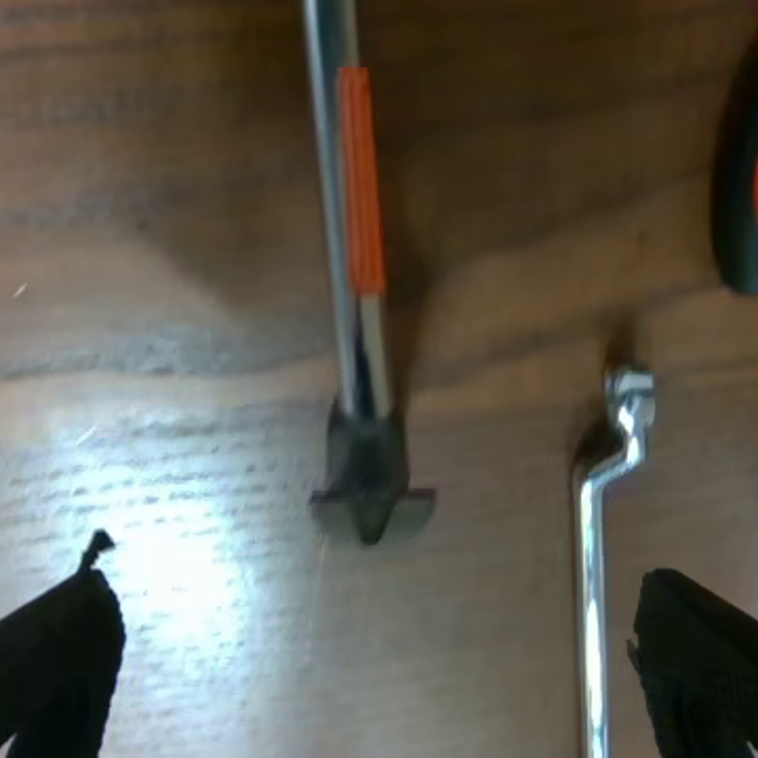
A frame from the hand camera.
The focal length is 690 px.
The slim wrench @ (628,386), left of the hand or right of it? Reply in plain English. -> With respect to the fingers, the slim wrench @ (628,386) is located on the right.
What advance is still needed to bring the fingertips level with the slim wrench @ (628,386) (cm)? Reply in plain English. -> Projected onto the approach axis, the distance from the fingertips to the slim wrench @ (628,386) comes to 5.7 centimeters.
